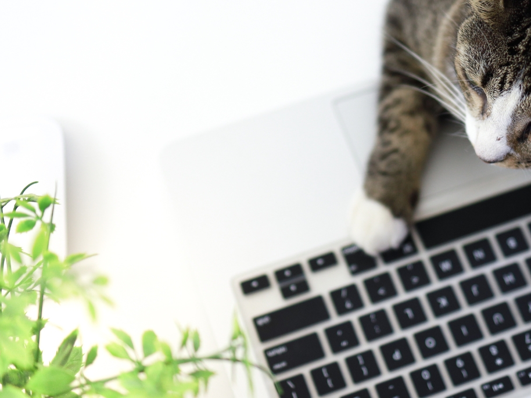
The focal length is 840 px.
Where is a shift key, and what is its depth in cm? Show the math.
Location: (290, 318)
Edge pixels: (257, 330), (326, 306)
Apparent size = sqrt((326 - 257)**2 + (330 - 306)**2) = 73 px
Actual size ~ 4.0 cm
Depth = focal length * actual size / apparent size = 840 * 4.0 / 73 = 46.0 cm
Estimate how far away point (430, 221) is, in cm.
48.6
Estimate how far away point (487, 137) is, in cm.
45.5
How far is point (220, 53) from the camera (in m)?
0.54
